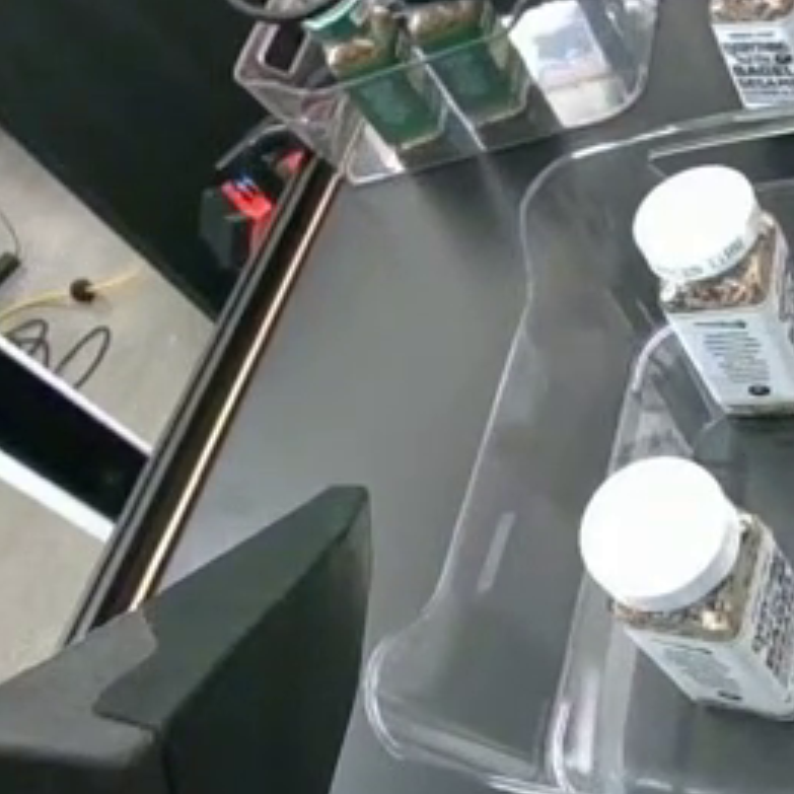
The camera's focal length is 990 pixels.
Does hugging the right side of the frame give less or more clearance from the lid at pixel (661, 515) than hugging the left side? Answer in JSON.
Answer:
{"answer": "less"}
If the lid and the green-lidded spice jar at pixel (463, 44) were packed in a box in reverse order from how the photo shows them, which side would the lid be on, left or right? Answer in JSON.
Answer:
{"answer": "left"}
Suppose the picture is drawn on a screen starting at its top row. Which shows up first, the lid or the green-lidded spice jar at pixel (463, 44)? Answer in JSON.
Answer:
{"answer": "the green-lidded spice jar"}
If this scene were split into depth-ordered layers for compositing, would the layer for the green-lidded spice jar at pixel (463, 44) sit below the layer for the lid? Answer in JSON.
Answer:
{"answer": "yes"}
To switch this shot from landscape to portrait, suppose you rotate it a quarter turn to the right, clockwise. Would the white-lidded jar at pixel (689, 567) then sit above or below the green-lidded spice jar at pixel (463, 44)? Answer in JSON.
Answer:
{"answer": "below"}
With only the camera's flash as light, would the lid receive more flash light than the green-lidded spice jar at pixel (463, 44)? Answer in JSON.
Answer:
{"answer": "yes"}
